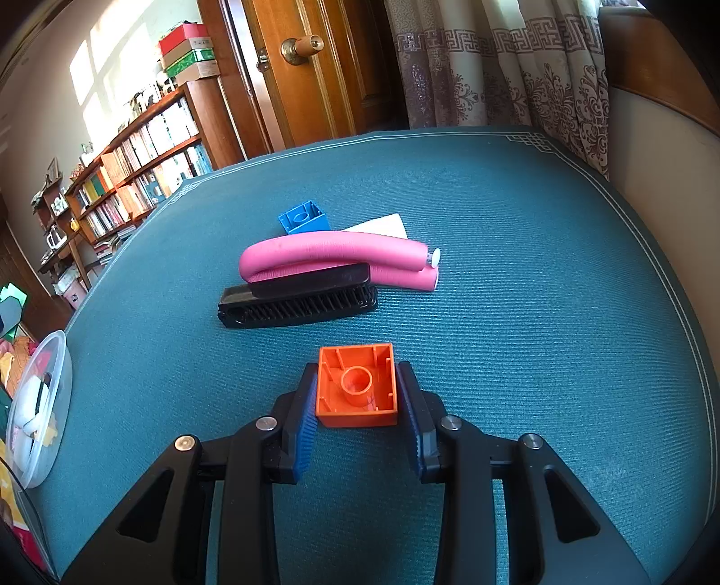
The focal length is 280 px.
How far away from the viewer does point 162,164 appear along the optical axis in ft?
3.429

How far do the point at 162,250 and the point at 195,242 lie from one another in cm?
7.3

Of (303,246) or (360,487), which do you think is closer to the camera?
(360,487)

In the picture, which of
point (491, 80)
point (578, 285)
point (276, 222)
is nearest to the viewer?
point (578, 285)

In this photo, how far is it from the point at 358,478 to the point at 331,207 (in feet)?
0.734

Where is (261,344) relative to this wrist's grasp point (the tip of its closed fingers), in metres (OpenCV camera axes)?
(-0.057, -0.010, 0.028)

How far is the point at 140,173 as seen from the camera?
1072 millimetres

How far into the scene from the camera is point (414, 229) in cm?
19.9

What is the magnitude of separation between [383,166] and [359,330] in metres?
0.229

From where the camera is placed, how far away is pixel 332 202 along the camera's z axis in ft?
0.844

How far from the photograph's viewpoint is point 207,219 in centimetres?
31.8

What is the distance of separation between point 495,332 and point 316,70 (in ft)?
2.213

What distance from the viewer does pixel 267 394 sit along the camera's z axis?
5.27 inches

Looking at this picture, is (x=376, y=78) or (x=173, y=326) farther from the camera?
(x=376, y=78)

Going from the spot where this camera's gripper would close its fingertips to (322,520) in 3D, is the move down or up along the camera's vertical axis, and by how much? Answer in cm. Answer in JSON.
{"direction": "down", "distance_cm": 5.4}

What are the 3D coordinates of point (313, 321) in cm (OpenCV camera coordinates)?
(-2.4, 1.2, 15.8)

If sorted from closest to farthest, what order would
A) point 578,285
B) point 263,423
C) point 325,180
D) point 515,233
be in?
point 263,423 → point 578,285 → point 515,233 → point 325,180

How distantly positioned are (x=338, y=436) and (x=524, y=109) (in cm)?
53.1

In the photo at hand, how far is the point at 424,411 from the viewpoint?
0.271ft

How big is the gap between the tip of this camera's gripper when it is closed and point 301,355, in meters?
0.036

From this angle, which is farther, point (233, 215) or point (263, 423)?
point (233, 215)

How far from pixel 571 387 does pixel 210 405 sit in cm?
19.0

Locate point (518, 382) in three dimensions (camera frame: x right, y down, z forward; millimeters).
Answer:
(75, 38, 107)

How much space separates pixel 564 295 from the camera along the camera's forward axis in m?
0.129

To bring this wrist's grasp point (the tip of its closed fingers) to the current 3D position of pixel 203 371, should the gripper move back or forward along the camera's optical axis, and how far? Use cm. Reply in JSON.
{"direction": "forward", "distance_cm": 2.3}

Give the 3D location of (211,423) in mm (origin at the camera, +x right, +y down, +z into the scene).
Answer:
(-80, 68, 127)

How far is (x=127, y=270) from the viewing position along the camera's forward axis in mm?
300
